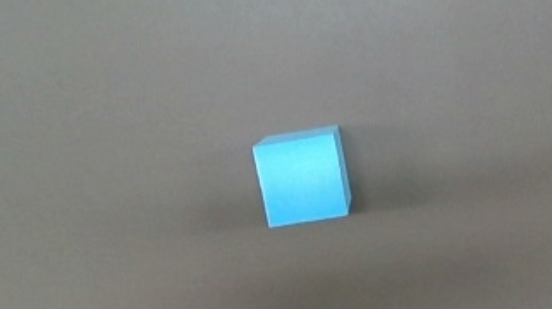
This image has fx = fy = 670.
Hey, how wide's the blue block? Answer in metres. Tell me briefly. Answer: Maybe 0.063 m.
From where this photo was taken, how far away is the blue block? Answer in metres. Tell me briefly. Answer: Looks like 0.479 m.
